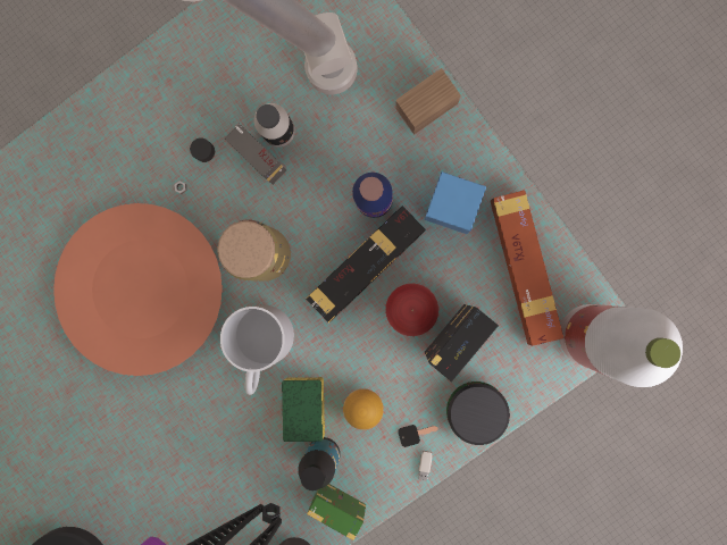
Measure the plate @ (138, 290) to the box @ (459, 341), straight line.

roughly 19.4 inches

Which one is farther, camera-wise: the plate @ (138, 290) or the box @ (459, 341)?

the plate

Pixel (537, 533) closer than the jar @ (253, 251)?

no

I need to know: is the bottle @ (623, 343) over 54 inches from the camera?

no

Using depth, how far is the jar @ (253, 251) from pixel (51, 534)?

roughly 20.6 inches

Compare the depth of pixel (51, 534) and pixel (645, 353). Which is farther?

pixel (51, 534)

